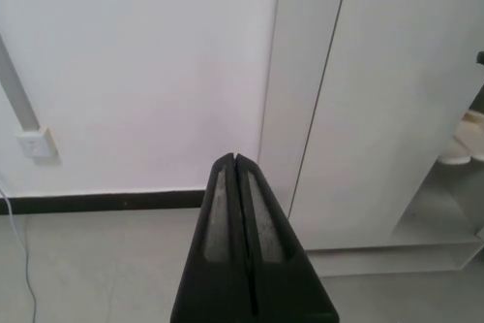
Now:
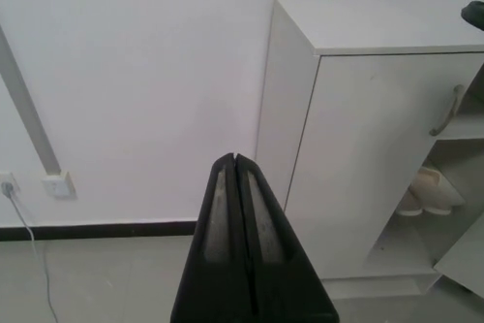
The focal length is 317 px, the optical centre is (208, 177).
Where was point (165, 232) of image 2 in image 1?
[161, 204]
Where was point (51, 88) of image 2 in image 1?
[22, 16]
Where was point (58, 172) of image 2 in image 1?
[36, 128]
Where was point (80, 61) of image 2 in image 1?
out of view
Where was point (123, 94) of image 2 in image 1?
[108, 24]
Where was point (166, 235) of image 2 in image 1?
[164, 208]
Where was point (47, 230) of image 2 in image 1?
[28, 202]
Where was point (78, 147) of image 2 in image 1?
[58, 96]
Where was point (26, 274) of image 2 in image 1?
[3, 251]
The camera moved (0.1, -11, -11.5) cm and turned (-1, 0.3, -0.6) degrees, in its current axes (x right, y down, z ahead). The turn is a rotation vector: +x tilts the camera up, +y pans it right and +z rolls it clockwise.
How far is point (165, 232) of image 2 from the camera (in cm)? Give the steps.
Match in image 1: (161, 204)
Lens distortion: small
With the camera's turn undone = (161, 204) rotated by (1, -0.3, 0.6) degrees = (159, 198)
Parallax in y = 198 − 232 = -34 px
Pixels from centre = 198 − 177 = 21 px
Depth = (focal length × move down − pixels from centre × move ahead) / parallax = (317 × (-11) − 21 × (-11.5)) / (-34) = (-3487 − (-241.5)) / (-34) = -3245.5 / (-34) = 95.5 cm
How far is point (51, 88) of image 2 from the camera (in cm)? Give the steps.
Match in image 1: (22, 16)
Lens distortion: small
With the camera's turn undone = (22, 16) rotated by (1, -0.3, 0.6) degrees = (20, 6)
Parallax in y = 6 − 88 = -82 px
Pixels from centre = 6 − 177 = -171 px
Depth = (focal length × move down − pixels from centre × move ahead) / parallax = (317 × (-11) − (-171) × (-11.5)) / (-82) = (-3487 − 1966.5) / (-82) = -5453.5 / (-82) = 66.5 cm
